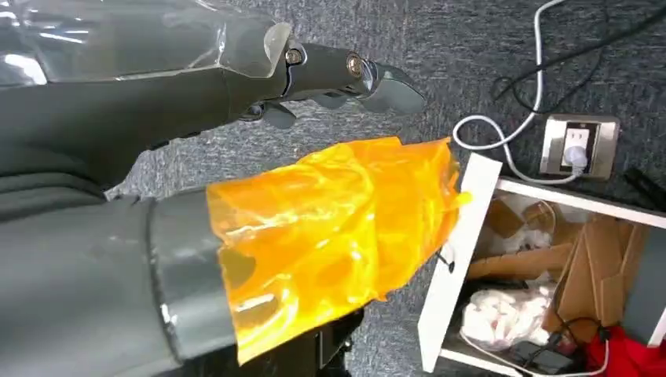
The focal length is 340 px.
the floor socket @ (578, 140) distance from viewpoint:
628 millimetres.
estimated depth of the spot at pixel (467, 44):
640 millimetres.
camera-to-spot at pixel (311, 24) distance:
686 millimetres.
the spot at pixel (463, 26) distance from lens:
635 millimetres.
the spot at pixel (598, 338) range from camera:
634 millimetres.
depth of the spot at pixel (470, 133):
664 millimetres.
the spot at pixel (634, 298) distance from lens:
621 millimetres.
